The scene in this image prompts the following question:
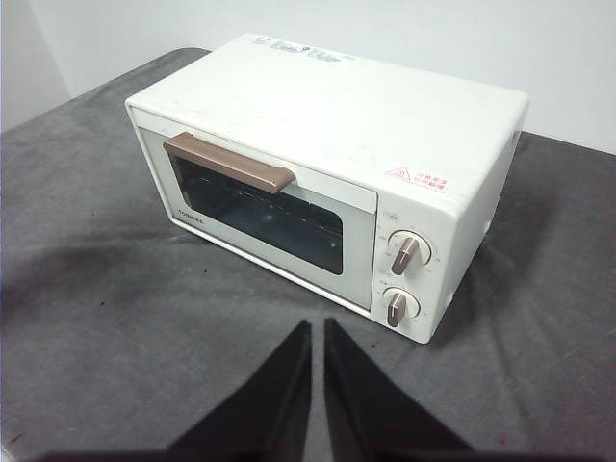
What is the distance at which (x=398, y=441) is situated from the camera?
68mm

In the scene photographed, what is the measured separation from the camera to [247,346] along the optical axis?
0.473 meters

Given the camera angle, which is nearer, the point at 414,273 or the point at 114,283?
the point at 414,273

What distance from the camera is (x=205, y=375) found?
451mm

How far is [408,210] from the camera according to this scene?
333mm

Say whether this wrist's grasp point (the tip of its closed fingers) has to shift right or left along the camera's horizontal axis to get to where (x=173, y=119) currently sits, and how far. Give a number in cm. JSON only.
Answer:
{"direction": "left", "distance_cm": 14.4}

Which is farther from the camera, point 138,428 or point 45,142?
point 45,142

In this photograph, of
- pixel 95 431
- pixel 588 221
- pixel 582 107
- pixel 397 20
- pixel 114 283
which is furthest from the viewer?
pixel 397 20

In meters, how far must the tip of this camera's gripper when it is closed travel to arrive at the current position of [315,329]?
0.370

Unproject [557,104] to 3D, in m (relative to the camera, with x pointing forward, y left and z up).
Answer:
(0.692, -0.384, 0.199)

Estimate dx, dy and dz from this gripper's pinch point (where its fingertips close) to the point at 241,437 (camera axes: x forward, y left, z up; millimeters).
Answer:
(-54, 13, -3)

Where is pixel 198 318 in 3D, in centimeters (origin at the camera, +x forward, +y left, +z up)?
(50.2, 13.5, -10.2)

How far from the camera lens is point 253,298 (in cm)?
51.8

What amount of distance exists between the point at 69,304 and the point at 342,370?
53.2 cm

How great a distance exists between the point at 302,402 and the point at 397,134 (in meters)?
0.327

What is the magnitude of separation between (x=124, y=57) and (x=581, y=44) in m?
1.063

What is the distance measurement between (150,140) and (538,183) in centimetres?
53.8

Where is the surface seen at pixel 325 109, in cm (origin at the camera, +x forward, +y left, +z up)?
(43.0, -1.0, 11.9)

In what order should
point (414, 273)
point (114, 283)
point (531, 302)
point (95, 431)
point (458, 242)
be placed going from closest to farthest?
point (458, 242)
point (414, 273)
point (95, 431)
point (531, 302)
point (114, 283)

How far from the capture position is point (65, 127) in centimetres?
81.6

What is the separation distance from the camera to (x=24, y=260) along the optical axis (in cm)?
57.9

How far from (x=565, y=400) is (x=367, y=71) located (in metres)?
0.392

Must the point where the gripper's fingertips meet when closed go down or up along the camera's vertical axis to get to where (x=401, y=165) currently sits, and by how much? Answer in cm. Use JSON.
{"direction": "up", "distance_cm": 8.3}

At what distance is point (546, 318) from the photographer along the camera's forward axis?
1.580ft

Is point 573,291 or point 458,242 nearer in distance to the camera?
point 458,242

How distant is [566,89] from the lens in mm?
672

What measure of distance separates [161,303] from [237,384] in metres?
0.147
